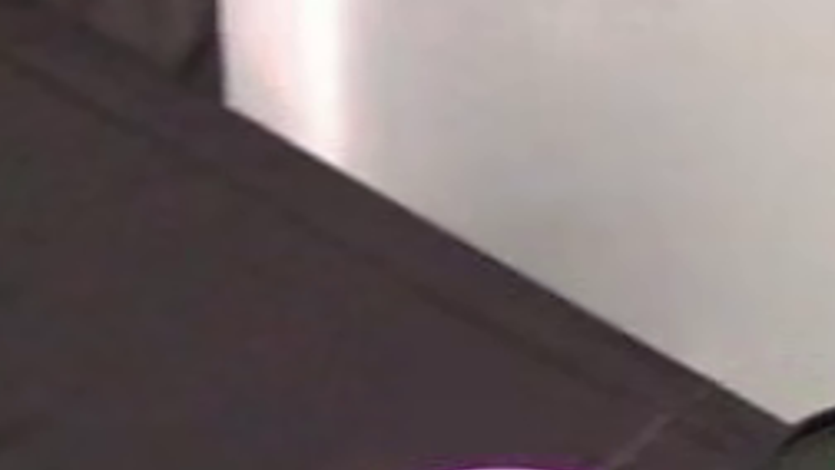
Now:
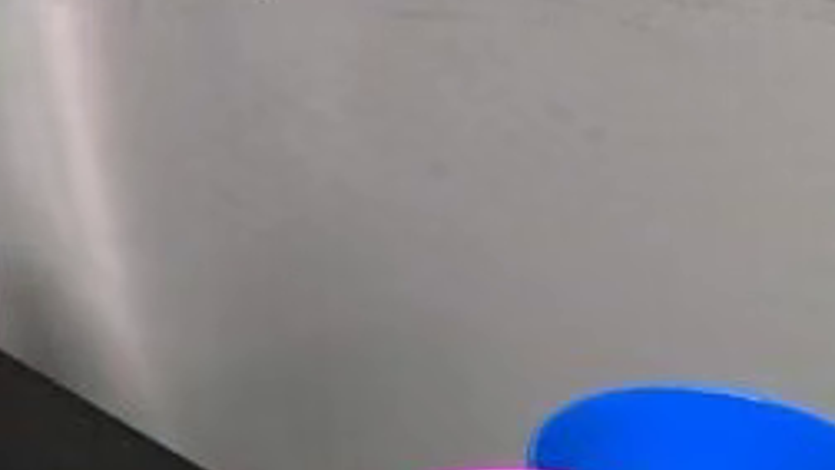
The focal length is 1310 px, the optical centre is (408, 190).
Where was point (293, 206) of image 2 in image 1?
[526, 78]
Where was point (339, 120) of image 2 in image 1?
out of view
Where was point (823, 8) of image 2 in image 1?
out of view
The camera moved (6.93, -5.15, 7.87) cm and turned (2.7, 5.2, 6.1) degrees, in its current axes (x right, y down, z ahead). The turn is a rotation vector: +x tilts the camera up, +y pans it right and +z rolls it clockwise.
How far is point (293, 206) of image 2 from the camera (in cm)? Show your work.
In image 1: (526, 78)
Lens distortion: small
With the camera's turn undone = (526, 78) rotated by (-2.7, -5.2, -6.1) degrees = (398, 135)
Shift in x = 398 - 293 = 105 px
Pixels from centre = 398 - 408 = -10 px
Depth = (focal length * move right - pixels from centre * move ahead) / shift = (1310 * 6.93 - (-10) * 7.87) / 105 = (9078.3 - (-78.7)) / 105 = 9157 / 105 = 87.2 cm
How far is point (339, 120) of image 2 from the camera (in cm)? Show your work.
In image 1: out of view, so can't triangulate
Depth by eye ~ 79.9 cm
